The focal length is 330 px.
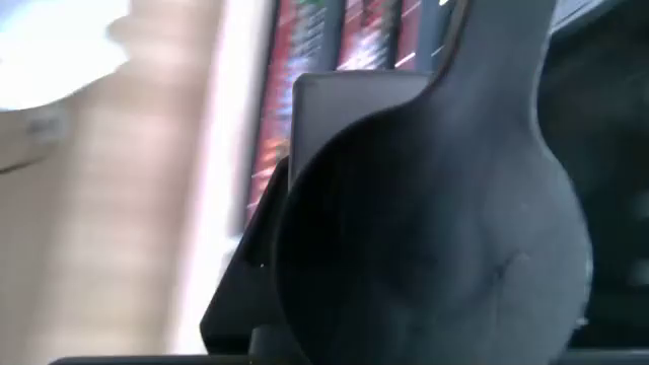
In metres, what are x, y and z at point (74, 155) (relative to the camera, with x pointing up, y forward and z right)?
(0.035, 0.479, -0.363)

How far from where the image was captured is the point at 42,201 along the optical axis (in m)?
0.469

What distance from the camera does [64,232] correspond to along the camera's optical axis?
18.57 inches

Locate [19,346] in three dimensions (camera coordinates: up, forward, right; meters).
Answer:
(-0.233, 0.459, -0.423)

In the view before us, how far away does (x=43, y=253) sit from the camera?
0.466 meters

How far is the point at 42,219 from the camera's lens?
1.535 ft

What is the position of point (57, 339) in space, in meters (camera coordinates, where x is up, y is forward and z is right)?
(-0.227, 0.466, -0.379)

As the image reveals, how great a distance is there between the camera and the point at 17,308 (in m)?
0.459

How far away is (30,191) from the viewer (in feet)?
1.530

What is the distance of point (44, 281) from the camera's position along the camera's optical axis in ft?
1.527

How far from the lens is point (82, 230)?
475mm

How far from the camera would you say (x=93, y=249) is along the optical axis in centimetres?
47.6

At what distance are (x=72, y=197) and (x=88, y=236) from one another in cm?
6.2
